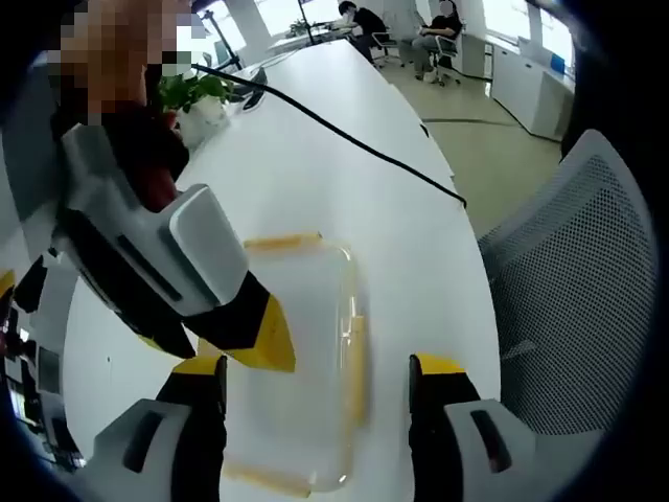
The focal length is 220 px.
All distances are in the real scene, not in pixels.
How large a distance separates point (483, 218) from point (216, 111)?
1343mm

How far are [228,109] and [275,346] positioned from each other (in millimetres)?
789

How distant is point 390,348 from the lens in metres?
0.172

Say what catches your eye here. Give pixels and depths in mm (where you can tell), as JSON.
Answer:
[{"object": "yellow latches", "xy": [356, 361], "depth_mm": 174}, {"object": "white desk", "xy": [344, 188], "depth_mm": 267}, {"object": "clear food container", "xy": [303, 355]}]

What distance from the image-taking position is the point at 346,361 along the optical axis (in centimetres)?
17.5

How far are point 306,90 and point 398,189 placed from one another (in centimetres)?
44.7

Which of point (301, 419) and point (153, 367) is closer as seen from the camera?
point (301, 419)

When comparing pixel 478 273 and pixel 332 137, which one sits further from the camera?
pixel 332 137

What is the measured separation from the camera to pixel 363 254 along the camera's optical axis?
0.723 feet

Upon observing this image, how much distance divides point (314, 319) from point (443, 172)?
0.240 metres

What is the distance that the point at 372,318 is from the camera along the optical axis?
0.619 feet

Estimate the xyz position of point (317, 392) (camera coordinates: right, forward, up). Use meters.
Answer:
(-0.009, 0.167, -0.123)

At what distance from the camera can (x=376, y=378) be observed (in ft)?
0.534

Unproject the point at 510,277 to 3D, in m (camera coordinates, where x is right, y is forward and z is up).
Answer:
(0.206, 0.184, -0.028)

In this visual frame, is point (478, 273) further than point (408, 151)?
No

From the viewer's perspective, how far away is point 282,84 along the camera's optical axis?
1.860 feet

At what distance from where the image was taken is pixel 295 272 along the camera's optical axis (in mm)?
229

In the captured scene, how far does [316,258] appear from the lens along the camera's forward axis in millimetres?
230
